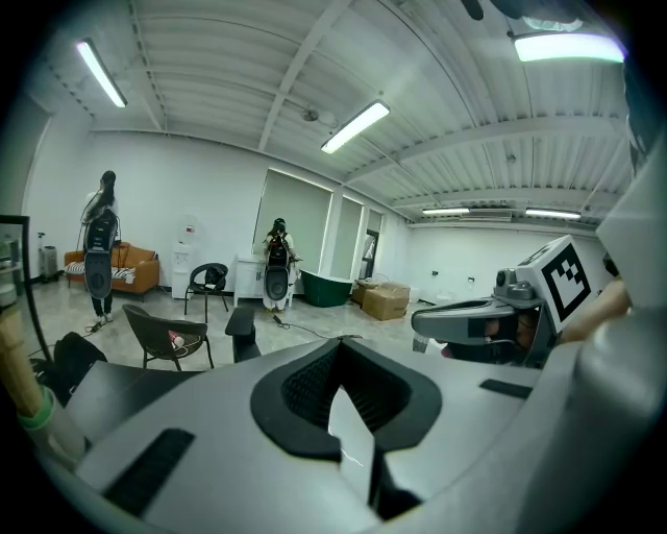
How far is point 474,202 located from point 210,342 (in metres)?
5.337

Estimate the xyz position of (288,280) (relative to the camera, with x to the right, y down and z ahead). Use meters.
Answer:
(-0.725, 0.226, 2.259)

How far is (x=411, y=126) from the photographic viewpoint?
1.532 m

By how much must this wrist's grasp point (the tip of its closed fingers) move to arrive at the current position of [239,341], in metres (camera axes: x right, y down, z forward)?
(-0.186, 0.087, 0.133)

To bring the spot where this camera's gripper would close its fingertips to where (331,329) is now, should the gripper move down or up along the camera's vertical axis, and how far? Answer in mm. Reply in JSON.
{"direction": "down", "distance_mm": 884}

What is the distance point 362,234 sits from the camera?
414.2 centimetres

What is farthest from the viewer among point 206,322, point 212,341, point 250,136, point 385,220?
point 385,220

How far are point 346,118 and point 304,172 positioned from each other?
1.651 m

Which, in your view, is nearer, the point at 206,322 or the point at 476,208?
the point at 206,322

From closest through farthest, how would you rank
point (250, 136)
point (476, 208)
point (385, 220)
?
1. point (250, 136)
2. point (476, 208)
3. point (385, 220)

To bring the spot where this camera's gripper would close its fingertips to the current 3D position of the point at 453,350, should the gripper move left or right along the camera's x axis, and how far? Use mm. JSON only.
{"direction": "right", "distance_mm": 127}

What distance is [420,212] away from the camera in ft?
14.325

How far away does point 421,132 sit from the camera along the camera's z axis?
5.205 feet

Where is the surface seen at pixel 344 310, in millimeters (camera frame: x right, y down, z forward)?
(145, 913, 3072)

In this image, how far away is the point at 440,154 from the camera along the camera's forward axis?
6.194 ft

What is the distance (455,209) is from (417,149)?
1.885m

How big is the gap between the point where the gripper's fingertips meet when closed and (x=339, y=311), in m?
2.967

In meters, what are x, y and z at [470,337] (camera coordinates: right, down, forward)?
(0.123, 0.067, 0.112)

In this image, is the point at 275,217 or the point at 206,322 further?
the point at 275,217

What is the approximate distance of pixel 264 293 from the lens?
2.267 metres

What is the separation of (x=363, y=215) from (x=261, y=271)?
2948 mm

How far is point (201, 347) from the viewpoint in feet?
3.703

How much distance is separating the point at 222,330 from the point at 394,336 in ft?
7.726

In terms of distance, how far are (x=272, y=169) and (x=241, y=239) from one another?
149.3 centimetres

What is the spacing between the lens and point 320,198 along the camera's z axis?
3389 mm

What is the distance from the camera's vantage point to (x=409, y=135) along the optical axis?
1698 millimetres

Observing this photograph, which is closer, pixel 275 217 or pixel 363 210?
pixel 275 217
